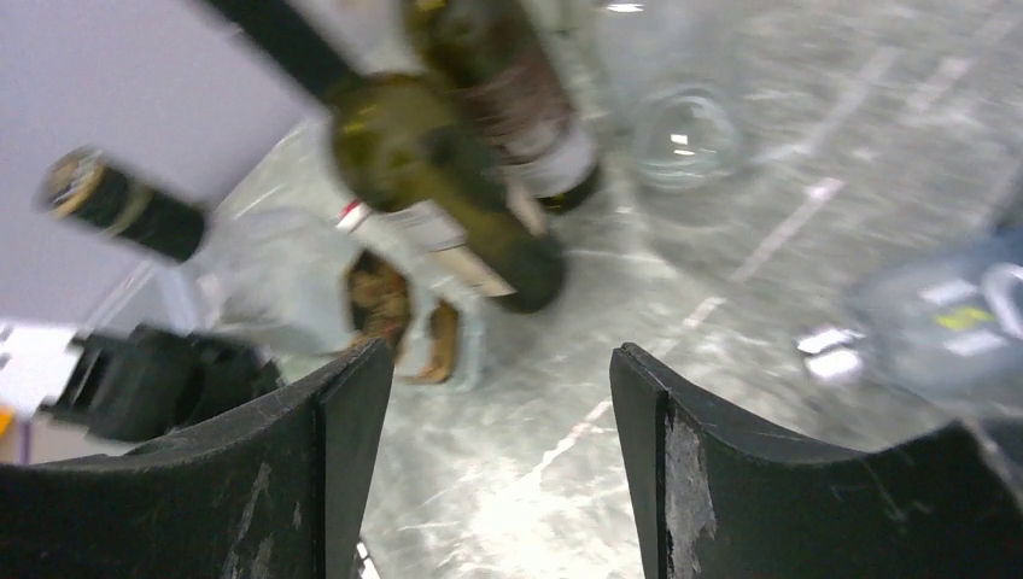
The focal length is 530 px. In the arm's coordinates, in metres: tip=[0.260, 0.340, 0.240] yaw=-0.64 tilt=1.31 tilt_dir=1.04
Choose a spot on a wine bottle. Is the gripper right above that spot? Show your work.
Wine bottle: at (416, 165)
Going straight down, the gripper lands at: (647, 448)
Offset right in the image ≈ -0.063 m
Offset up in the image ≈ 0.109 m
Image right, in the arm's axes = (cos(yaw), sin(yaw)) = (cos(-0.64), sin(-0.64)) = (0.802, -0.597)
Image up, in the arm's axes = (-sin(yaw), cos(yaw)) = (0.597, 0.802)
Move = offset right * image right + offset up * image up = -0.063 * (0.802, -0.597) + 0.109 * (0.597, 0.802) = (0.015, 0.125) m
New position = tip + move = (0.260, 0.340) + (0.015, 0.125) = (0.275, 0.465) m
Length of the move = sqrt(0.015^2 + 0.125^2) = 0.126 m
Lined up (within 0.02 m)? 0.126 >= 0.02, so no
